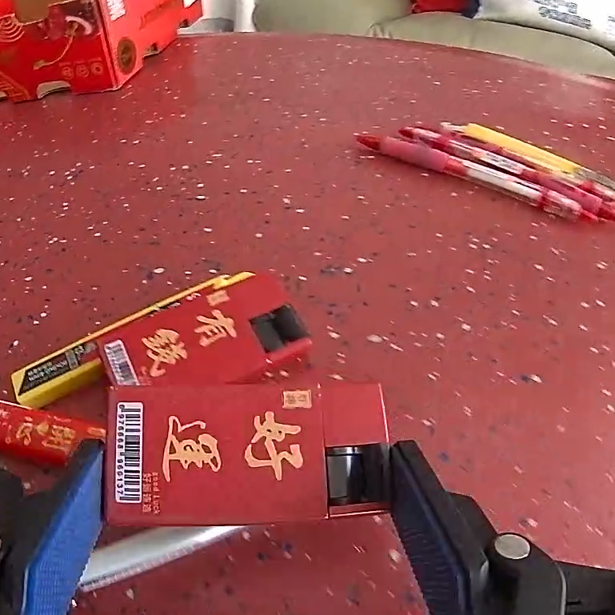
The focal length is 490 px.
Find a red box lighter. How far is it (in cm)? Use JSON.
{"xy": [233, 333], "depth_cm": 16.7}
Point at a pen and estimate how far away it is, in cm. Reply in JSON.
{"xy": [410, 153], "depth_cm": 24.9}
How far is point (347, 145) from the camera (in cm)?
27.2
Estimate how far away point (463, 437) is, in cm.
14.5
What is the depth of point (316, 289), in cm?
19.6
